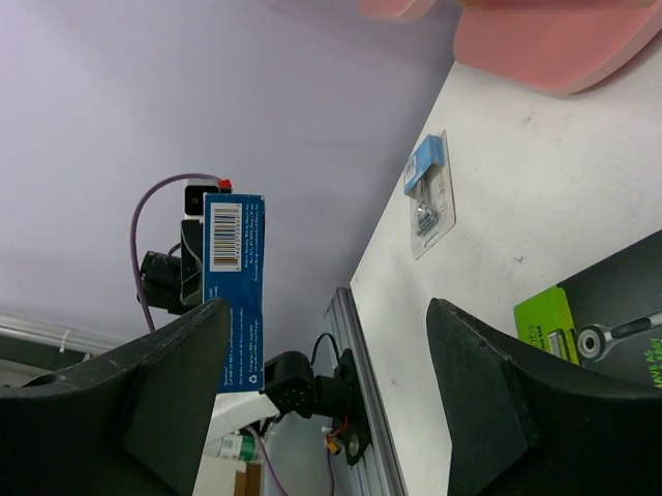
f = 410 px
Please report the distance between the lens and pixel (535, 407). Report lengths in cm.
6.7 centimetres

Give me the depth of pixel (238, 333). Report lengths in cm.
23.6 centimetres

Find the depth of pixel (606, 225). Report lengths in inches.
12.7 inches

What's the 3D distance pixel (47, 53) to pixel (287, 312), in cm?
65.5 centimetres

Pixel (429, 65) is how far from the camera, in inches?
28.7 inches

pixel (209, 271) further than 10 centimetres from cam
yes

